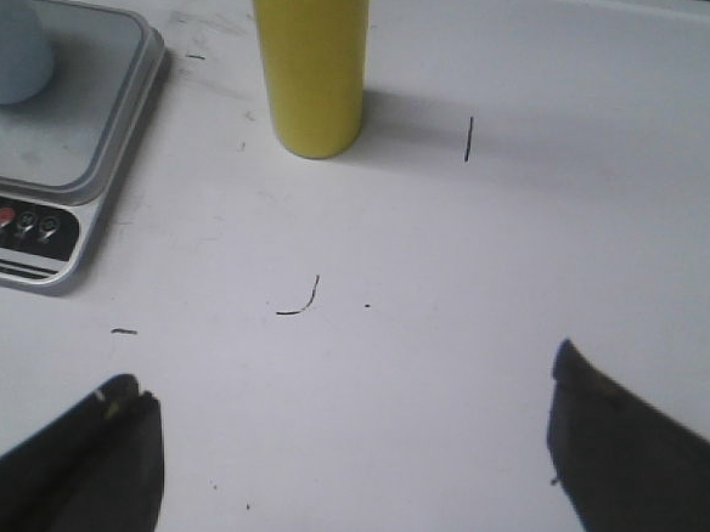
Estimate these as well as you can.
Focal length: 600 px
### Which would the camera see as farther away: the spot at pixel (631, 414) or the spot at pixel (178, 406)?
the spot at pixel (178, 406)

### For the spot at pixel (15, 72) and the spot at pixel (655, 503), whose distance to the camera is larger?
the spot at pixel (15, 72)

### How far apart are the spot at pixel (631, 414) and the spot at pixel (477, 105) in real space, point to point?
about 14.9 inches

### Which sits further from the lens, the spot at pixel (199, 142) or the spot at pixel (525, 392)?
the spot at pixel (199, 142)

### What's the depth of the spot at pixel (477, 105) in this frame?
about 17.3 inches

